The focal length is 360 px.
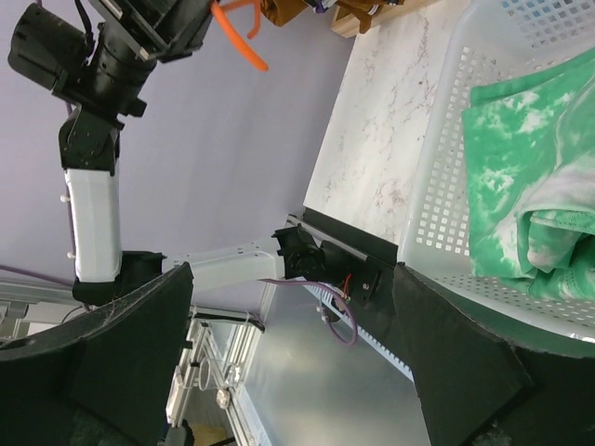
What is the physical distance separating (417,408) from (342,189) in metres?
0.440

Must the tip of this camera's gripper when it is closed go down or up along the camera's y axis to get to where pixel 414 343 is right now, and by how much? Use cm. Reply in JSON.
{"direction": "down", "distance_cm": 2.0}

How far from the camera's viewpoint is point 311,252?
60.9 cm

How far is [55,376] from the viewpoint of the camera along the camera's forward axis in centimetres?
6.5

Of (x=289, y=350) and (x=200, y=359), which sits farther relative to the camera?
(x=200, y=359)

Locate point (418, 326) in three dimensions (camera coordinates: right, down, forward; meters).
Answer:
(0.040, 0.034, 0.118)

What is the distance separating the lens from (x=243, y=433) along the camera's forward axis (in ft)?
2.915

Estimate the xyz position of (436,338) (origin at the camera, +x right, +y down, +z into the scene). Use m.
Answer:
(0.040, 0.033, 0.103)

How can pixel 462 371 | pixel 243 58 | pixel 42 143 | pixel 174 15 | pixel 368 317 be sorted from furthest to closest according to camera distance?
pixel 243 58 > pixel 42 143 > pixel 368 317 > pixel 174 15 > pixel 462 371

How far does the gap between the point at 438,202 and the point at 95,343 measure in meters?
0.428

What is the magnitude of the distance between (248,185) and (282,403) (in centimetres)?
51.2

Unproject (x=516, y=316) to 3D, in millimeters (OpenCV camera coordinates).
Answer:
(183, 77, 298)

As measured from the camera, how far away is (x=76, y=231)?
0.471 meters

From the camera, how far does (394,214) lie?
2.031ft

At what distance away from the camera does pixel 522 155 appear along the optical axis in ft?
1.291

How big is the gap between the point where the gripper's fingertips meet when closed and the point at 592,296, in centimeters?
25.9

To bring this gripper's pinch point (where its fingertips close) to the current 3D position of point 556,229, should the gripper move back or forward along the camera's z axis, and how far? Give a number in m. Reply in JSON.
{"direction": "forward", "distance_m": 0.128}

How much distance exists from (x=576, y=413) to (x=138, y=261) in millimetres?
586

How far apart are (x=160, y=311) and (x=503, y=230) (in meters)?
0.345

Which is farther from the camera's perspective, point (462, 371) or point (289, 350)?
point (289, 350)

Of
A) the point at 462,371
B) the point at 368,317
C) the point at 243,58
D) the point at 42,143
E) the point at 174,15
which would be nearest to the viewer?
the point at 462,371

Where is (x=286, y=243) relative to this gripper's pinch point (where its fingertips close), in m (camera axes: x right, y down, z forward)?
(-0.013, 0.013, 0.468)

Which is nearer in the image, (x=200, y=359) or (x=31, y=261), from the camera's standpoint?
(x=31, y=261)

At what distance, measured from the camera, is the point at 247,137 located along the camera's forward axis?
88.3cm

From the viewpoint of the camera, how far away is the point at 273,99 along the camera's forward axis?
34.96 inches

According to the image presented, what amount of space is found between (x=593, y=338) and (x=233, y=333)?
0.924 meters

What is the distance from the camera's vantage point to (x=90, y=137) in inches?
16.50
